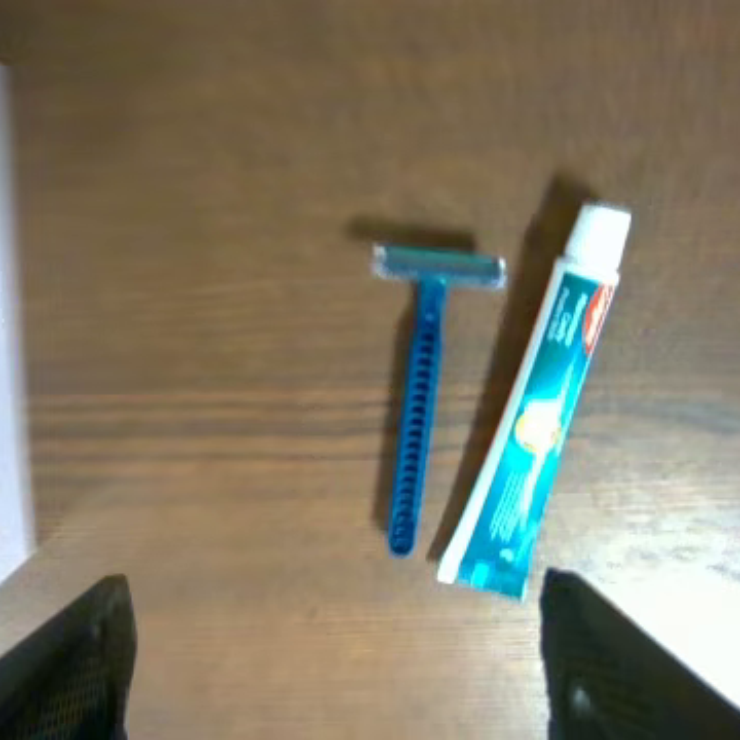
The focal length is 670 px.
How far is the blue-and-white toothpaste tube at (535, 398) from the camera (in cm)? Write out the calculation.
Actual size ≈ 14.5 cm
Edge pixels: (479, 588), (593, 204)
Size in the image = √((593 − 479)² + (588 − 204)²) = 401 px
Distance = focal length × actual size / size in the image = 670 × 14.5 / 401 = 24.2 cm
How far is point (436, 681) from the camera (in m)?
0.27
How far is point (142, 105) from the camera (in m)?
0.24
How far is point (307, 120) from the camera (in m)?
0.23
